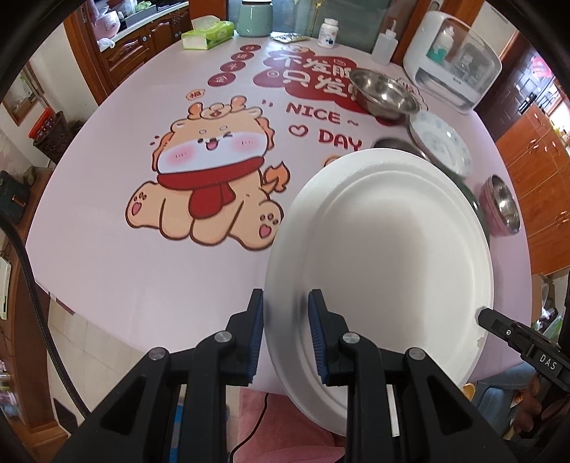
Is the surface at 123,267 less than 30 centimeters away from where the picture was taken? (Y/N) Y.
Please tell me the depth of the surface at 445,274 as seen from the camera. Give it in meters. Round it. About 0.15 meters.
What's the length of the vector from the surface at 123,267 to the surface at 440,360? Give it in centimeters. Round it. Estimated: 34 centimeters.
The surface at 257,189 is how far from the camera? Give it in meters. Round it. Close to 0.26 meters.
